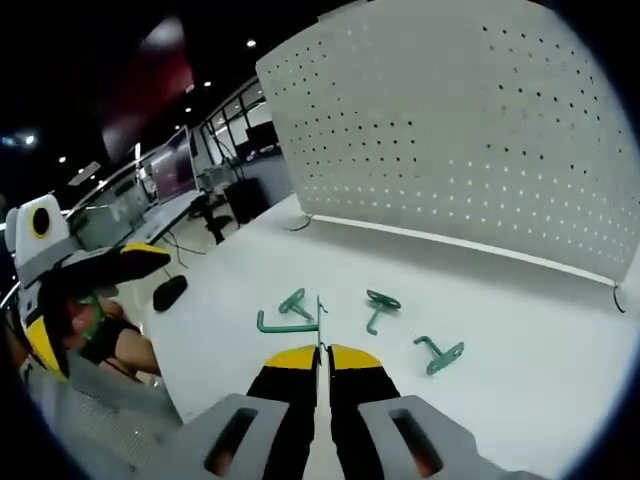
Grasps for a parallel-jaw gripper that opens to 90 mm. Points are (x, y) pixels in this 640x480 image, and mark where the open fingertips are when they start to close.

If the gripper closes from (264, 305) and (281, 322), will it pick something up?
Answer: No

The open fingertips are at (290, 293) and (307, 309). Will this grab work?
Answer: Yes

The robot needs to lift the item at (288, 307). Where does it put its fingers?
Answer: [[282, 297], [303, 315]]

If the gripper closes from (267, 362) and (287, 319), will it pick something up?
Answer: Yes

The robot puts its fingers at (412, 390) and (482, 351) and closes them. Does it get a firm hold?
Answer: No

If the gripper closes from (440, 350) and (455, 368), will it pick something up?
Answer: Yes

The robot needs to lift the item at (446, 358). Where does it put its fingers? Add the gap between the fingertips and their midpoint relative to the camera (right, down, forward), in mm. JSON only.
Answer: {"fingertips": [[438, 349], [453, 371]], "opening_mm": 29, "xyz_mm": [114, 105, 151]}

